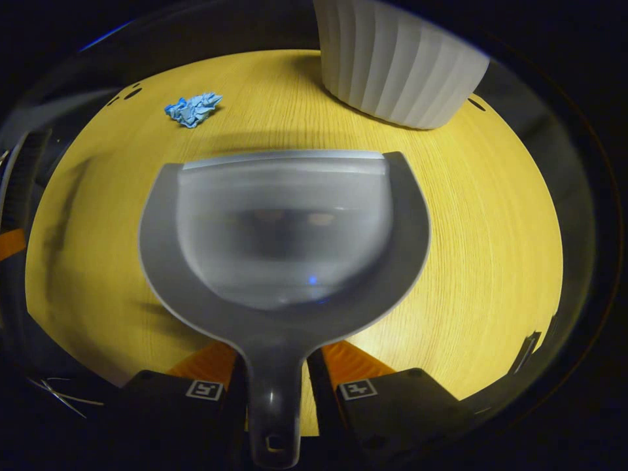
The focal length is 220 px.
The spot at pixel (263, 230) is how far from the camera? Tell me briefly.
14.8 centimetres from the camera.
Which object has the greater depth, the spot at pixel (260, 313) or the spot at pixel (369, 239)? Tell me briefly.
The spot at pixel (369, 239) is the farther one.
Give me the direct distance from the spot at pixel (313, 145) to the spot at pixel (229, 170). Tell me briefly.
Estimated: 8.0 centimetres.
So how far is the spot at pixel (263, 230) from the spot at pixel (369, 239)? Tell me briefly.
It comes to 7.9 centimetres.
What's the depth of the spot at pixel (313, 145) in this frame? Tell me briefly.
The depth is 17.8 centimetres.
